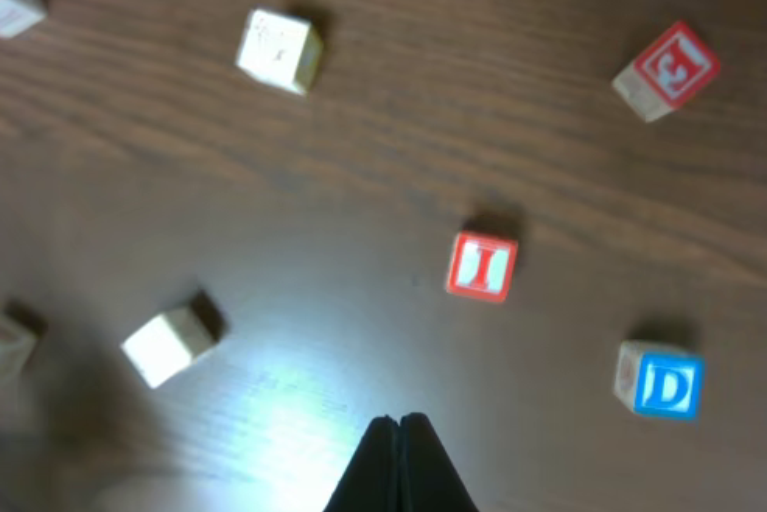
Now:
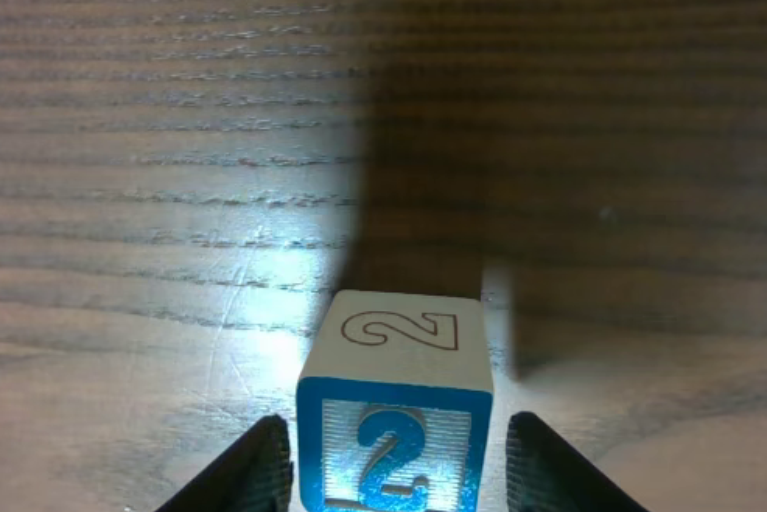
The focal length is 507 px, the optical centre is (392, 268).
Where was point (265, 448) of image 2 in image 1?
on the gripper
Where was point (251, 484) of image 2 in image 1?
on the gripper
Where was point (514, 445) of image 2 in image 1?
on the gripper
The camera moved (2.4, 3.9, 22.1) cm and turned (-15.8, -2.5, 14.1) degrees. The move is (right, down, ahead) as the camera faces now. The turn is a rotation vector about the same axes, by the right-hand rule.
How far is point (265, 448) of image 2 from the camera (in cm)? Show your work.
Same point in image 1: it moves with the camera, so can't triangulate
Depth ≈ 8.2 cm
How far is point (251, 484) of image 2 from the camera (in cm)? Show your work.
Same point in image 1: it moves with the camera, so can't triangulate
Depth ≈ 7.5 cm
